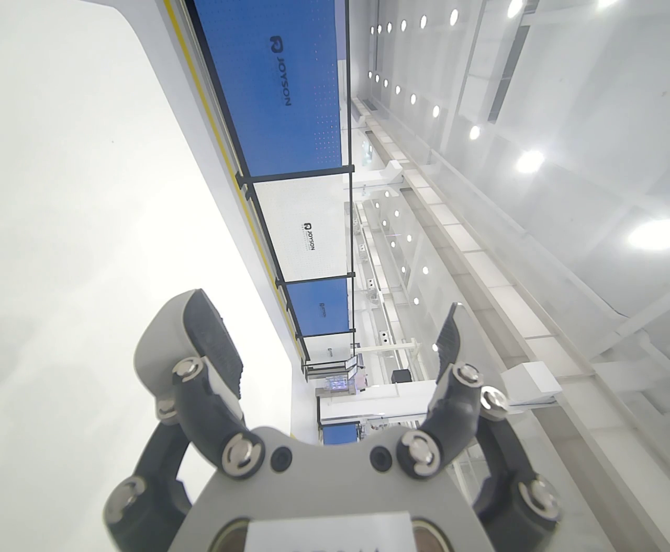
Who's closer to the camera, pixel 461,118 or pixel 537,103? Answer in a sentence. Measured from the camera, the closer of pixel 461,118 and pixel 537,103 is pixel 537,103.
For the log: distance between pixel 300,237 and pixel 461,118 (centimeters)? Round it. Answer in a sentence. In the real scene, pixel 300,237 and pixel 461,118 are separated by 577 centimetres, point to point.
Where along the depth axis is pixel 390,20, counting from the camera (centimeters)? Round it. Answer in a sentence. From where the picture was taken, pixel 390,20 is about 752 centimetres away.
